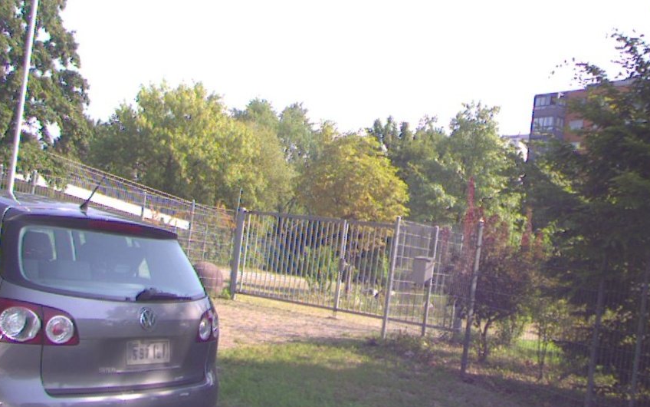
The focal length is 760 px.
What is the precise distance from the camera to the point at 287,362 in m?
9.27

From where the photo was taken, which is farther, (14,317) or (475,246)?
(475,246)

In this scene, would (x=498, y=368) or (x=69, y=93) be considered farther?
(x=69, y=93)

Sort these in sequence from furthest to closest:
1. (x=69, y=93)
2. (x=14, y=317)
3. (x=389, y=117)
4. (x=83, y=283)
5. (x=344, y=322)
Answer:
(x=389, y=117)
(x=69, y=93)
(x=344, y=322)
(x=83, y=283)
(x=14, y=317)

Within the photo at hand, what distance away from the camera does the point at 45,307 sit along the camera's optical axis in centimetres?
356

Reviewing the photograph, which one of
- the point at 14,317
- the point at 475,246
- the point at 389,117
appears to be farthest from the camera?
the point at 389,117

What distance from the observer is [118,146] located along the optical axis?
178 feet

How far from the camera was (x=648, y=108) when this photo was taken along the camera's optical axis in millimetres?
8143

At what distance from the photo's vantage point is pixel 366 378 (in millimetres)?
8674

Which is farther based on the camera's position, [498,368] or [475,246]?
[475,246]

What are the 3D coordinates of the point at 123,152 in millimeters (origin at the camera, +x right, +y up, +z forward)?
(-13530, 3232, 53614)

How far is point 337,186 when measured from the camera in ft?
85.2

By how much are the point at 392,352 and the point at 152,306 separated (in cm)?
812

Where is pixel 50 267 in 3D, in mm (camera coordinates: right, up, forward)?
(-1273, -296, 3689)

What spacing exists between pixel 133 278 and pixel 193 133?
161 ft

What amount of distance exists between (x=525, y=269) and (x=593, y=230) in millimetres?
3679

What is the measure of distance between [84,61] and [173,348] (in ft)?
122

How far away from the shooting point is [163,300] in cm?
430

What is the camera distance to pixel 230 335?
4095mm

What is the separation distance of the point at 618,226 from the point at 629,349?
1623 millimetres

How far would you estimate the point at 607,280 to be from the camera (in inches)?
318

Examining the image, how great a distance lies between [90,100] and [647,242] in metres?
35.2

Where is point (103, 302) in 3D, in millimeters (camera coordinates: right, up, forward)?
(-1062, -468, 3763)
